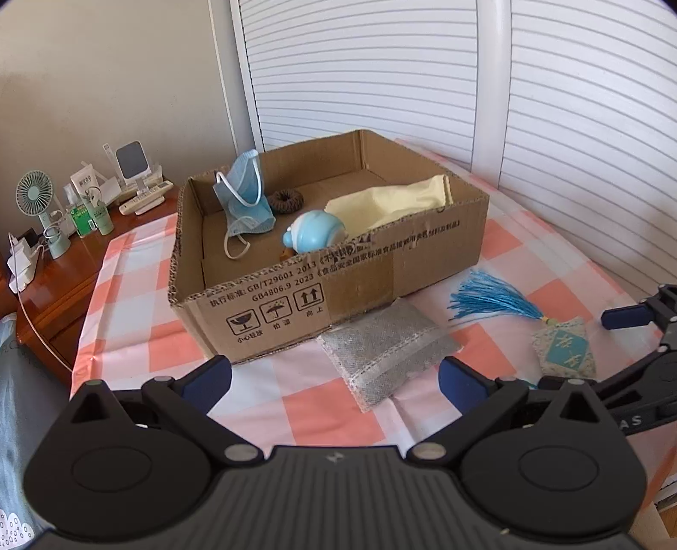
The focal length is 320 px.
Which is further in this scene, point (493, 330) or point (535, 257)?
point (535, 257)

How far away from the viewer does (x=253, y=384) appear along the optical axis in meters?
0.218

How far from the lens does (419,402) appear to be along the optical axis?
0.196 metres

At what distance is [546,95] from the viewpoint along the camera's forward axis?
30.2 centimetres

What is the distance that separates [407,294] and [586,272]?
0.656 feet

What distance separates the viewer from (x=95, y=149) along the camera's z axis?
2.064ft

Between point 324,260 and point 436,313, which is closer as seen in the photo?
point 324,260

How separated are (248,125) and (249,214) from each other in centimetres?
74.1

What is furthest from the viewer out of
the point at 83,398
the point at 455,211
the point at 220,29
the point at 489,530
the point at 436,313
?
the point at 220,29

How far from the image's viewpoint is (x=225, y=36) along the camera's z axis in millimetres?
713

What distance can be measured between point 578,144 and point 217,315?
45.2 centimetres

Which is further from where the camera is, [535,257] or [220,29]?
[220,29]

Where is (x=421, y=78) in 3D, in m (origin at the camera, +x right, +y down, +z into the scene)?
(0.142, -0.339, 0.461)

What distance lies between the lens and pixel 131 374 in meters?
0.226

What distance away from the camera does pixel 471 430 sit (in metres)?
0.062

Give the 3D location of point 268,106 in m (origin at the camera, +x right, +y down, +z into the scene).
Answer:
(-0.202, -0.488, 0.819)

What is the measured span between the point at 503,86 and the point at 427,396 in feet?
1.326

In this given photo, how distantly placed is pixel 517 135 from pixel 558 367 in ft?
1.107

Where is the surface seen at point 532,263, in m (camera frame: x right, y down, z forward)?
(0.195, -0.013, 0.278)

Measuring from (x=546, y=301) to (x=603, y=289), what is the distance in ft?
0.267

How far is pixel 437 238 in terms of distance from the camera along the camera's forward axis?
0.767 feet

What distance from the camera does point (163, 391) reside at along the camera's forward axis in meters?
0.077

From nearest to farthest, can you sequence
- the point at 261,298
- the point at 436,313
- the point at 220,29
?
the point at 261,298 → the point at 436,313 → the point at 220,29
